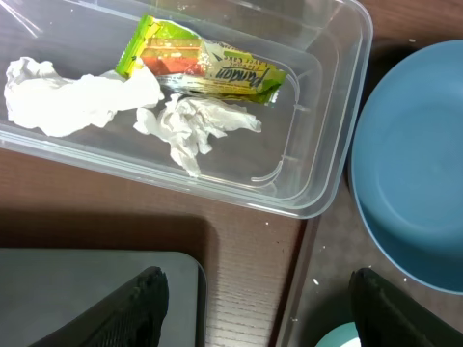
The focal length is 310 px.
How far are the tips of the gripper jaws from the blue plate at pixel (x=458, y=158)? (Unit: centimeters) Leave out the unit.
28.2

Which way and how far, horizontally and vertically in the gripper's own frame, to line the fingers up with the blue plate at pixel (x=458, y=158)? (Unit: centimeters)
right: 19.1, then down: 4.5

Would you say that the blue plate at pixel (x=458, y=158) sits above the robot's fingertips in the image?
yes

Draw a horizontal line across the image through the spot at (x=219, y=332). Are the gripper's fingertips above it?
yes

